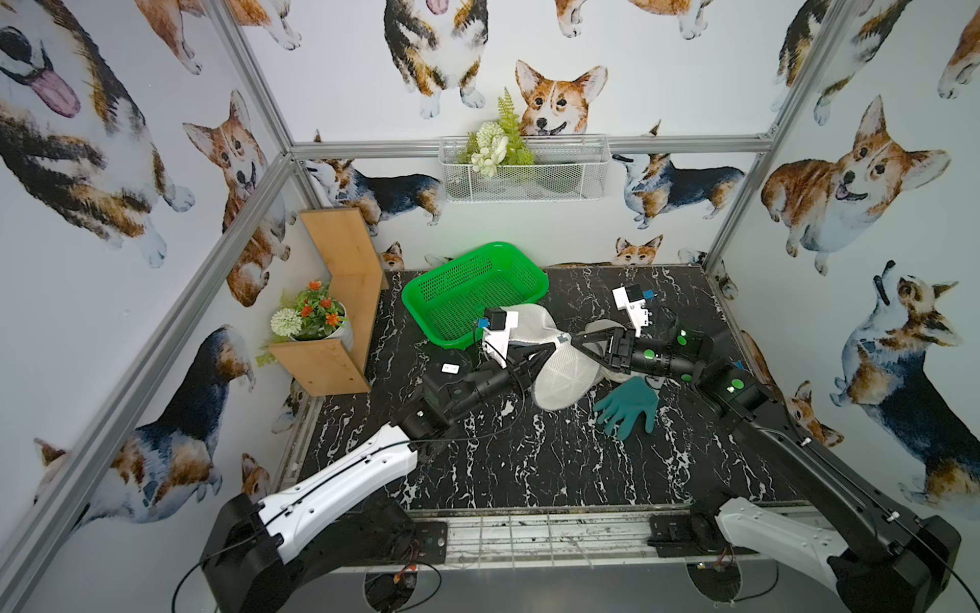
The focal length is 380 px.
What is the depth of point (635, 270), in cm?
124.9
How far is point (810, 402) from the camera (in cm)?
88.2
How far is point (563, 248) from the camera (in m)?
1.226
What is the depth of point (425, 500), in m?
0.810
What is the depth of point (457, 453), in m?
0.872
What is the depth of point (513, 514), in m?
0.797
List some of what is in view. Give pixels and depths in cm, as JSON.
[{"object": "potted flower plant", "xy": [314, 314], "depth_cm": 83.9}, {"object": "green plastic basket", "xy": [447, 300], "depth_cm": 115.3}, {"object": "green rubber glove", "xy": [634, 396], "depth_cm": 94.5}, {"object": "wooden shelf", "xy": [323, 367], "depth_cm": 85.3}, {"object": "white flower fern bouquet", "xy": [492, 146], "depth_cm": 80.9}]
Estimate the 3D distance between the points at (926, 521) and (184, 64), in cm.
122.1
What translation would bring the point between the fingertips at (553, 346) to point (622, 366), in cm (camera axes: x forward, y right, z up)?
-8.8, 9.6, -2.0
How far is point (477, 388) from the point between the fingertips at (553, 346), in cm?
15.5
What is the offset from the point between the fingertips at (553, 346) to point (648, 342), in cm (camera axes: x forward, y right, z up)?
-6.2, 14.4, 1.4
